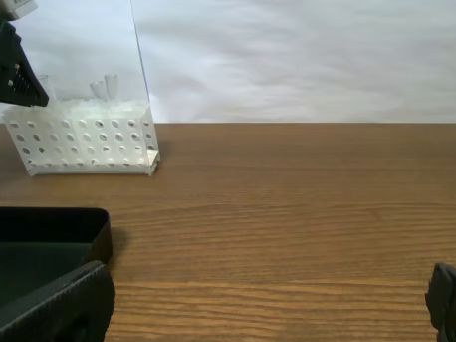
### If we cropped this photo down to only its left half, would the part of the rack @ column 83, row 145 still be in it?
yes

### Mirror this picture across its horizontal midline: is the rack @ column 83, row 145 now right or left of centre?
left

